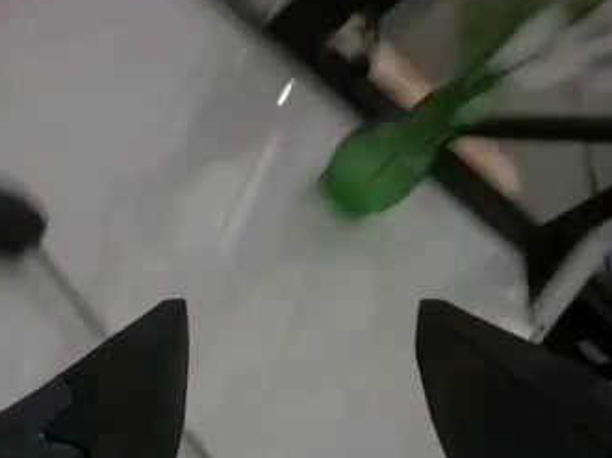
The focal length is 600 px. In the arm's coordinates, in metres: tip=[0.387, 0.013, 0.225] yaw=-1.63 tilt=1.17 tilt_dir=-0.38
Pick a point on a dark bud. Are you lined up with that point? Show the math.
Dark bud: pixel (2, 219)
Spot straight below the gripper: below the picture
Offset right in the picture ≈ -0.031 m
Offset up in the picture ≈ 0.152 m
Picture right, in the arm's axes = (cos(yaw), sin(yaw)) = (cos(-1.63), sin(-1.63)) = (-0.059, -0.998)
Picture up, in the arm's axes = (-sin(yaw), cos(yaw)) = (0.998, -0.059)
Move = offset right * picture right + offset up * picture up = -0.031 * (-0.059, -0.998) + 0.152 * (0.998, -0.059) = (0.154, 0.022) m
Target = tip + move = (0.387, 0.013) + (0.154, 0.022) = (0.541, 0.035) m
Length of the move = sqrt(0.154^2 + 0.022^2) = 0.156 m
Lined up (within 0.02 m)? 0.156 >= 0.02, so no
